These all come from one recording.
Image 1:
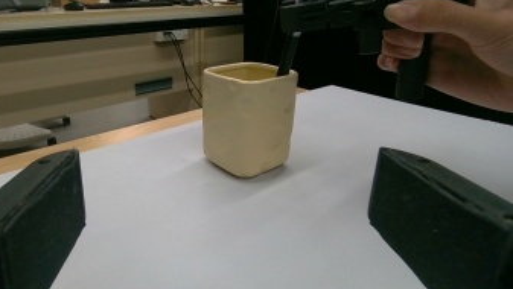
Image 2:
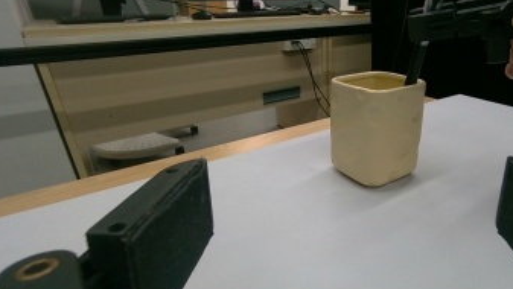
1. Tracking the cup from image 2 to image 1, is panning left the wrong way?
no
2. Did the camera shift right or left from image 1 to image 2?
left
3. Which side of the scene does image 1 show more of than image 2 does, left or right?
right
